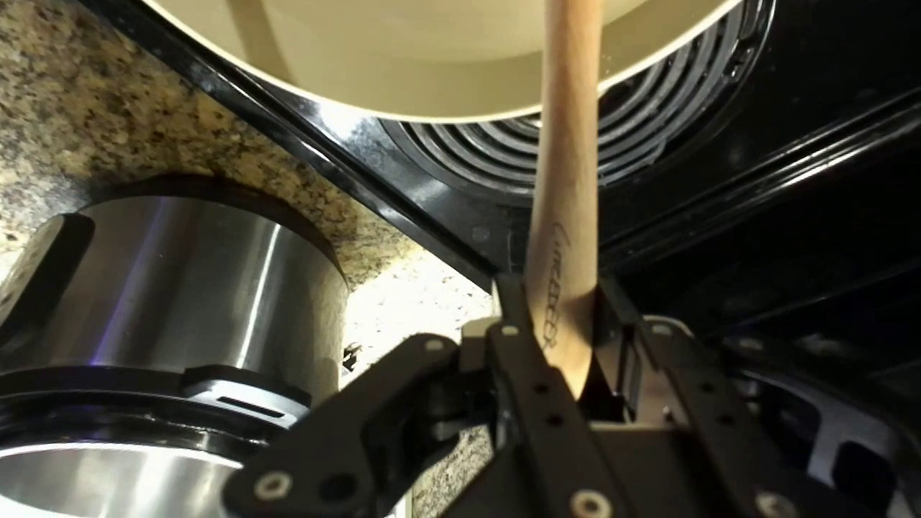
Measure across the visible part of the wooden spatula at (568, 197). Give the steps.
Physical size ≈ 1.9 cm
Edge pixels: (535, 196), (597, 198)
Size in the image = √((597 − 535)² + (198 − 196)²) = 62 px
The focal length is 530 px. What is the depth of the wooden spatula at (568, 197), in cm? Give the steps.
Distance from the camera = focal length × physical size / size in the image = 530 × 1.9 / 62 = 16.2 cm
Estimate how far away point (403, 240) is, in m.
0.487
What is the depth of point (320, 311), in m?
0.409
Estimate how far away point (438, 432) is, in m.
0.120
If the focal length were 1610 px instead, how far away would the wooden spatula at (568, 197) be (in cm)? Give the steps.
Distance from the camera = focal length × physical size / size in the image = 1610 × 1.9 / 62 = 49.3 cm
